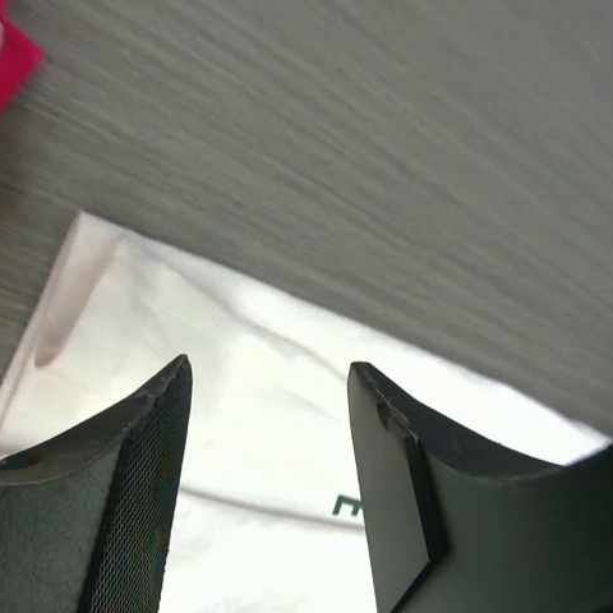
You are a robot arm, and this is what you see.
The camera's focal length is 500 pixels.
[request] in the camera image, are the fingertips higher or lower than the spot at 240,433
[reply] higher
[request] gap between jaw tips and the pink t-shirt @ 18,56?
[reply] 0.164 m
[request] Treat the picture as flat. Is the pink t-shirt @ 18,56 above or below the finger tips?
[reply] above
